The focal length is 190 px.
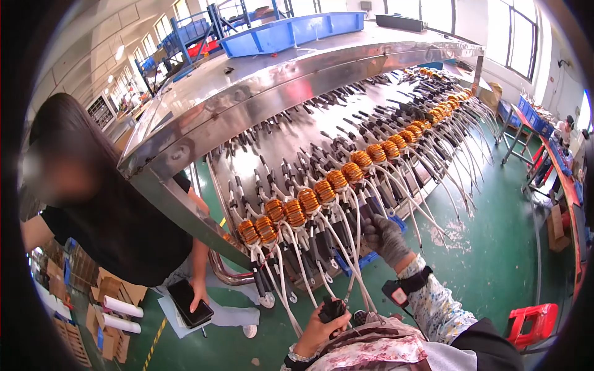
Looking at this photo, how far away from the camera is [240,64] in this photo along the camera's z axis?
1.138ft

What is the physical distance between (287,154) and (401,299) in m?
0.603

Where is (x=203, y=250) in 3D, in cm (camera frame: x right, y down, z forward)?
(-30.2, 19.0, 47.1)

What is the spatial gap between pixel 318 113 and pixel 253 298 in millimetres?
1264

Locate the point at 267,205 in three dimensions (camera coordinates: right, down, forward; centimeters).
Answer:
(-10.4, 5.4, 48.6)

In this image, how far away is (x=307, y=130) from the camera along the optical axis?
0.826 m

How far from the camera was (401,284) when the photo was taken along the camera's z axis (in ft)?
0.984

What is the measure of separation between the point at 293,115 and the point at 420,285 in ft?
2.793

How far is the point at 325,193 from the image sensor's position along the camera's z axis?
48.1cm

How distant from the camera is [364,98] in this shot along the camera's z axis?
893mm

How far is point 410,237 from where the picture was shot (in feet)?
4.260

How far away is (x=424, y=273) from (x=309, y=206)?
1.019ft

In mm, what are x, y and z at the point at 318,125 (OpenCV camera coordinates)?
(50, -270, 836)

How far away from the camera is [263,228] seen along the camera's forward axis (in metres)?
0.444

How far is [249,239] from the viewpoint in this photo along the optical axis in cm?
43.9

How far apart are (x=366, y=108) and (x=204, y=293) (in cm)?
98.1

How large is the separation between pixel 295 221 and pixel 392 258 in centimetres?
24.1

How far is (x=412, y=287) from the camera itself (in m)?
0.291
